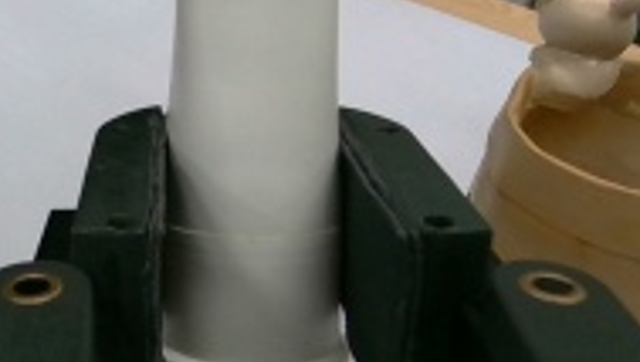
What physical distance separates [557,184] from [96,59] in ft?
0.783

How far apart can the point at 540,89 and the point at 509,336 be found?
0.176m

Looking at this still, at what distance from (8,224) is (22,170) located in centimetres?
3.2

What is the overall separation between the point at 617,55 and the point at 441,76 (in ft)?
0.520

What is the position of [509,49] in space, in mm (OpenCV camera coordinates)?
(101, -73, 423)

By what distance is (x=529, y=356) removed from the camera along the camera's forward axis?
0.063m

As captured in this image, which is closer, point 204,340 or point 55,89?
point 204,340

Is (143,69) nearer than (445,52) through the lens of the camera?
Yes

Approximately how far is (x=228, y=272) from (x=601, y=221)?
0.139 m

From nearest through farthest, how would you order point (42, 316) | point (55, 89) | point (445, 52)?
point (42, 316)
point (55, 89)
point (445, 52)

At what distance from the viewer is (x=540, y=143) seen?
247 millimetres

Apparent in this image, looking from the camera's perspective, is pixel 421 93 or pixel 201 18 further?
pixel 421 93

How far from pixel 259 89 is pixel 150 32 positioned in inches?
12.56

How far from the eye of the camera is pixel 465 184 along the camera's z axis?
31.5 centimetres

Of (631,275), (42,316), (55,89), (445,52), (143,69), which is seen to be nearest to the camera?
(42,316)

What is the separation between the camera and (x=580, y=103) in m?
0.234

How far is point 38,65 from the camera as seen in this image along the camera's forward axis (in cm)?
34.1

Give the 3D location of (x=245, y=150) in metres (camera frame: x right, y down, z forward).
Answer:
(-0.009, -0.003, 0.082)

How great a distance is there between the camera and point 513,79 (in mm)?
394

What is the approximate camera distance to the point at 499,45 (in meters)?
0.424

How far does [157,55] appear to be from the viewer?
36.5 centimetres

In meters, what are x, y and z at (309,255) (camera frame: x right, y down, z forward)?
(-0.002, 0.008, 0.084)

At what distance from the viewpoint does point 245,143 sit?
0.270ft
